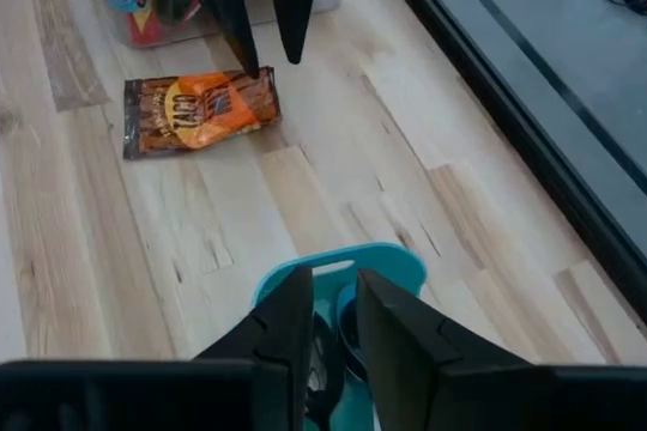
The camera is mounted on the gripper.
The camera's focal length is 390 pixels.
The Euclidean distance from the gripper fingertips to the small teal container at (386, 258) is 13 centimetres.
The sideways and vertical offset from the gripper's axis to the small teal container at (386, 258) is 4 centimetres to the right and 5 centimetres down.
